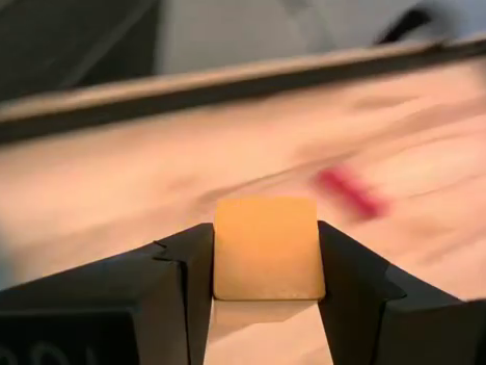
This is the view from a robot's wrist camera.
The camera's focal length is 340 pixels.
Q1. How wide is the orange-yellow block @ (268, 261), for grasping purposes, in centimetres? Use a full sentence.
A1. The breadth of the orange-yellow block @ (268, 261) is about 2.8 cm.

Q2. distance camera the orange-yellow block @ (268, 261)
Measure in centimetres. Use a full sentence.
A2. In this image, the depth of the orange-yellow block @ (268, 261) is roughly 8.7 cm.

